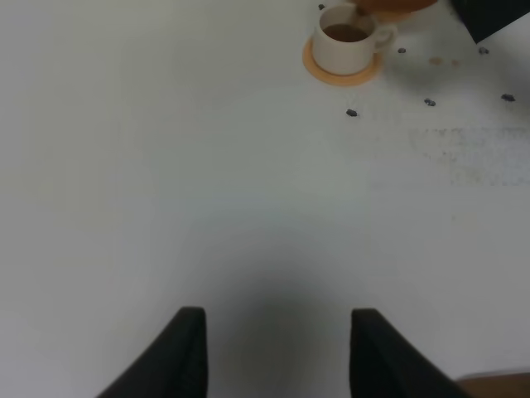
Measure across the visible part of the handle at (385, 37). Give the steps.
Actual span ~ 2.3 cm
Endpoints: (385, 25), (386, 48)
Span in pixels = sqrt((386 - 385)**2 + (48 - 25)**2) = 23 px
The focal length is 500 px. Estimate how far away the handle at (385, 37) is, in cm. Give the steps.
Depth = focal length * actual span / span in pixels = 500 * 2.3 / 23 = 50.0 cm
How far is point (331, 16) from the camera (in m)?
0.47
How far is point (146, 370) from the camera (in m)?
0.09
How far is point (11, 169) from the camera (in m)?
0.41
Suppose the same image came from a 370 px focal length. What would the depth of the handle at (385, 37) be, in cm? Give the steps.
Depth = focal length * actual span / span in pixels = 370 * 2.3 / 23 = 37.0 cm
